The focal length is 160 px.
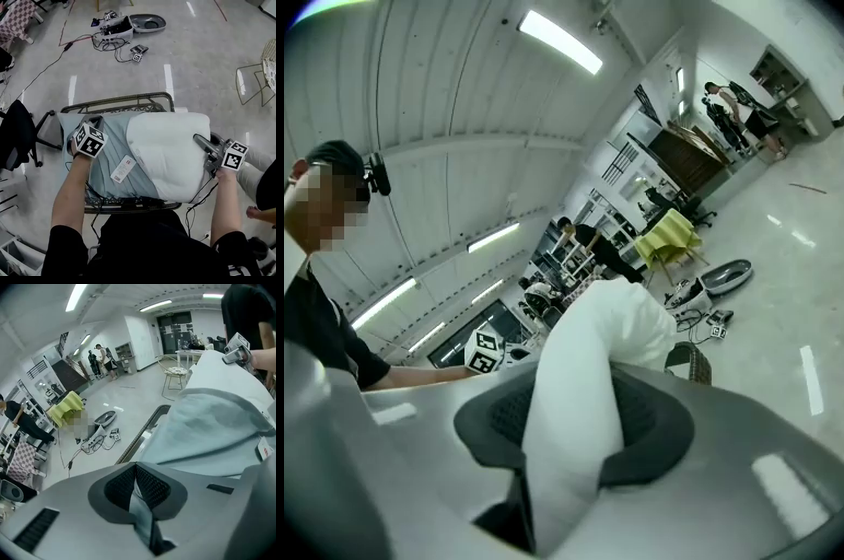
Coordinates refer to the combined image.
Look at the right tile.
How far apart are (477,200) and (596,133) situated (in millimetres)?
2629

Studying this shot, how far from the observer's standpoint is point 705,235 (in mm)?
1953

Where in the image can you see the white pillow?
(604,324)

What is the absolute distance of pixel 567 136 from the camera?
8.375 feet

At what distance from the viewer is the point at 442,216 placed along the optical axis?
2.073m

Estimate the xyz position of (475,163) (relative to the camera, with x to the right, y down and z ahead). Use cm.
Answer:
(-120.2, -155.8, 182.3)

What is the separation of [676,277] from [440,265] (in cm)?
368.9

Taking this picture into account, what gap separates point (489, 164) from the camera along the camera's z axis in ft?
6.583

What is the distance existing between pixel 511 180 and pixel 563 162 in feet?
4.447

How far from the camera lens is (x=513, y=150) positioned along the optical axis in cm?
208.1

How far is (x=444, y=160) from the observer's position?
1.443m

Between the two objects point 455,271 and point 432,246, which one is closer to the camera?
point 432,246

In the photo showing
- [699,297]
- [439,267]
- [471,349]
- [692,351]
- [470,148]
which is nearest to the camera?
[692,351]

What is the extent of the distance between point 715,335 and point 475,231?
3.726 m

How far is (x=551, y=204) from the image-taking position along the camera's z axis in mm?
4331

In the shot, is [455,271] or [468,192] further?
[455,271]

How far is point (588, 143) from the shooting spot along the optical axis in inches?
111.82

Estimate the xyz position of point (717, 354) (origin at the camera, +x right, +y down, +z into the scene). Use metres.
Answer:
(0.905, 0.449, 0.699)
